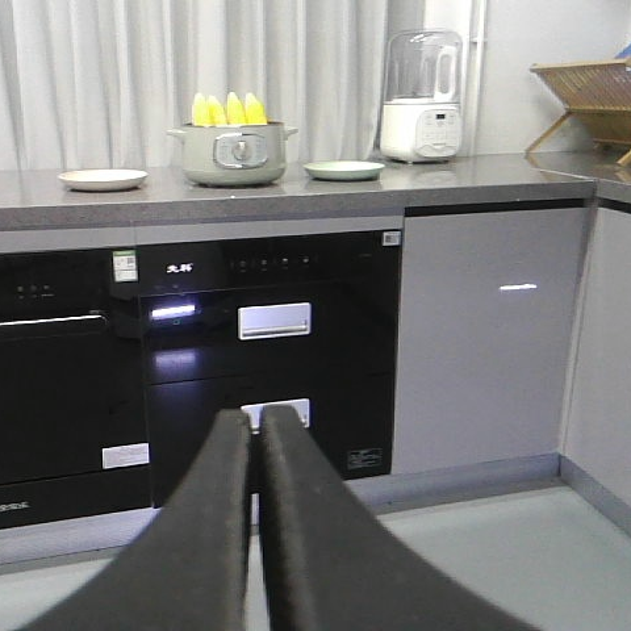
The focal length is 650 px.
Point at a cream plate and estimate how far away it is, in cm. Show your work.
Pixel: (90, 178)
Edges: (62, 180), (142, 180)
Span in pixels = 142 - 62 = 80 px
True span ≈ 16.9 cm
Depth = focal length * true span / span in pixels = 650 * 16.9 / 80 = 137.3 cm
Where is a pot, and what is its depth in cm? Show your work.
Pixel: (221, 154)
Edges: (232, 126), (233, 186)
Span in pixels = sqrt((233 - 232)^2 + (186 - 126)^2) = 60 px
True span ≈ 12.8 cm
Depth = focal length * true span / span in pixels = 650 * 12.8 / 60 = 138.7 cm
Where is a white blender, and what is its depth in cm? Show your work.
Pixel: (420, 112)
Edges: (384, 95), (458, 95)
Span in pixels = 458 - 384 = 74 px
True span ≈ 21.3 cm
Depth = focal length * true span / span in pixels = 650 * 21.3 / 74 = 187.1 cm
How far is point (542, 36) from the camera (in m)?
2.034
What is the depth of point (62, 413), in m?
1.376
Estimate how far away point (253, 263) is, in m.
1.382
